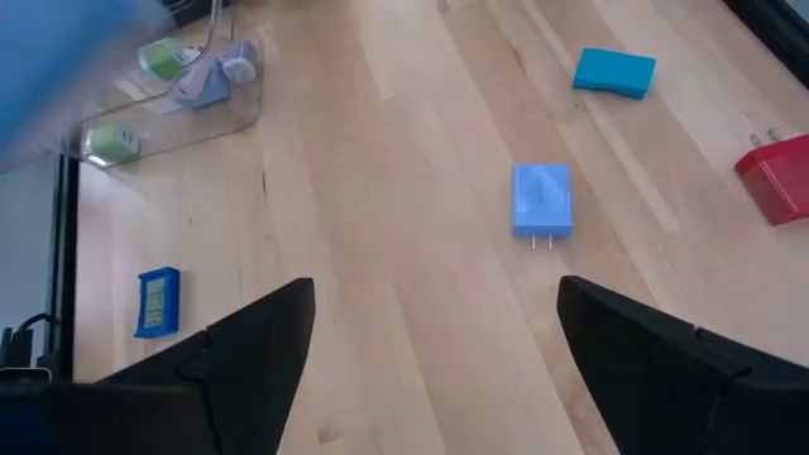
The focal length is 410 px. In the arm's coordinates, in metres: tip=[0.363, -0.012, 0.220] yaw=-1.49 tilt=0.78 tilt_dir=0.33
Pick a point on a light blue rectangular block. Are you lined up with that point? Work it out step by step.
Light blue rectangular block: pixel (540, 181)
Going straight down, the gripper lands at: (487, 360)
Gap right in the image ≈ 0.053 m
Gap up in the image ≈ 0.137 m
Image right, in the arm's axes = (cos(yaw), sin(yaw)) = (cos(-1.49), sin(-1.49)) = (0.081, -0.997)
Image up, in the arm's axes = (-sin(yaw), cos(yaw)) = (0.997, 0.081)
Move = gap right · image right + gap up · image up = 0.053 · (0.081, -0.997) + 0.137 · (0.997, 0.081) = (0.141, -0.042) m
Goal = tip + move = (0.363, -0.012) + (0.141, -0.042) = (0.504, -0.054) m
Distance to move = √(0.141² + (-0.042)²) = 0.147 m
Lined up (within 0.02 m)? 0.147 ≥ 0.02, so no
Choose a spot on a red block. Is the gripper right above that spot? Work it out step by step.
Red block: pixel (774, 168)
Going straight down, the gripper lands at: (487, 360)
Gap right in the image ≈ 0.218 m
Gap up in the image ≈ 0.129 m
Image right, in the arm's axes = (cos(yaw), sin(yaw)) = (cos(-1.49), sin(-1.49)) = (0.081, -0.997)
Image up, in the arm's axes = (-sin(yaw), cos(yaw)) = (0.997, 0.081)
Move = gap right · image right + gap up · image up = 0.218 · (0.081, -0.997) + 0.129 · (0.997, 0.081) = (0.146, -0.207) m
Goal = tip + move = (0.363, -0.012) + (0.146, -0.207) = (0.509, -0.219) m
Distance to move = √(0.146² + (-0.207)²) = 0.253 m
Lined up (within 0.02 m)? 0.253 ≥ 0.02, so no
